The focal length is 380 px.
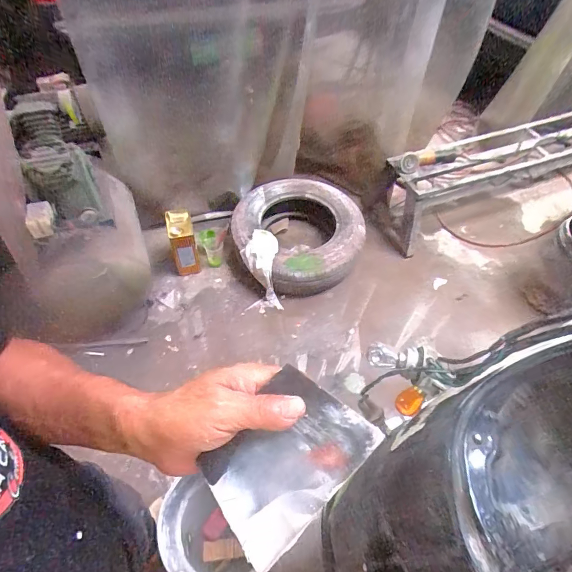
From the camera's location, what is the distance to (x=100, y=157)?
4.830 ft

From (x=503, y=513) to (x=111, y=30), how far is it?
118.9cm

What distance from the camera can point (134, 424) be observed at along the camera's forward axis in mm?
274

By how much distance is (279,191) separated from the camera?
177.9 cm

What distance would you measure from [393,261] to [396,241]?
0.115 m

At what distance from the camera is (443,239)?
1.942 meters

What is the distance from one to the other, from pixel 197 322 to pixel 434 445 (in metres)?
1.425

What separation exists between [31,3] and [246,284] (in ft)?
3.852

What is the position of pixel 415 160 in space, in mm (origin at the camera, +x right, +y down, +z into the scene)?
(605, -586, 1752)

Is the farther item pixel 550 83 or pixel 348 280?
pixel 550 83

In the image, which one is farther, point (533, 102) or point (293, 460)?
point (533, 102)

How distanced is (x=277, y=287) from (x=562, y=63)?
2.006 metres

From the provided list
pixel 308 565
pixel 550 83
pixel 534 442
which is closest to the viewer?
pixel 534 442

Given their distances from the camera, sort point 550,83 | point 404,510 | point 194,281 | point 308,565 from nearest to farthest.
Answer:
1. point 404,510
2. point 308,565
3. point 194,281
4. point 550,83

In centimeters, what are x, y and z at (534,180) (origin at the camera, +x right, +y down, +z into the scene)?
(143.6, -61.1, 217.1)

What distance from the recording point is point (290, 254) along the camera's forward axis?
1619mm

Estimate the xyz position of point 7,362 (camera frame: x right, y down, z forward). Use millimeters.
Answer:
(-240, 66, 324)

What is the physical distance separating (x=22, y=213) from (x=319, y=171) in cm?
157.8

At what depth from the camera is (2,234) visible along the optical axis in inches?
42.25

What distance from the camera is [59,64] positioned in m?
1.204

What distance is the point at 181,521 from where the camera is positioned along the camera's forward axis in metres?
1.033

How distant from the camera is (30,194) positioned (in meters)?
1.093

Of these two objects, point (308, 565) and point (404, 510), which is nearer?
point (404, 510)
